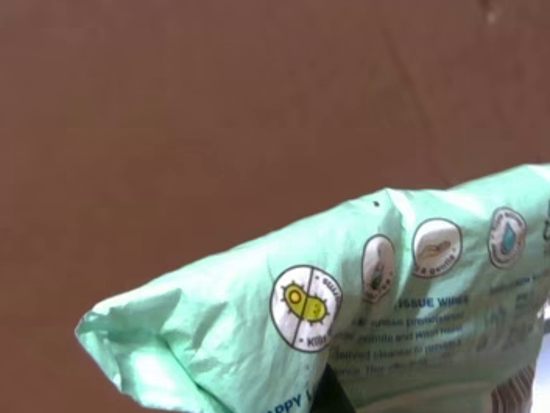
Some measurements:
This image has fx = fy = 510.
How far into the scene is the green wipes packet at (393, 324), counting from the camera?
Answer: 9.3 cm from the camera.
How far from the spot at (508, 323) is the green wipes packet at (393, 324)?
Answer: Straight line: 3.1 cm.
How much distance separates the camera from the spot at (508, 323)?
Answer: It's about 10.8 cm away.
